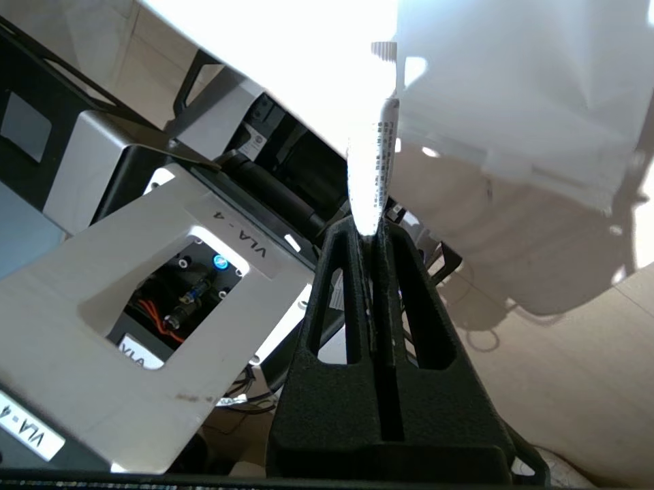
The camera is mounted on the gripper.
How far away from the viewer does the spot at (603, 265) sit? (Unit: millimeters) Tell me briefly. 188 mm.
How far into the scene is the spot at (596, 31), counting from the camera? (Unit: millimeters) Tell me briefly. Maybe 153 mm.
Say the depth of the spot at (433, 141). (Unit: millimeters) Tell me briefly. Around 189 mm.
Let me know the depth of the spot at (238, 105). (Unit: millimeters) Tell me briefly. About 777 mm from the camera.
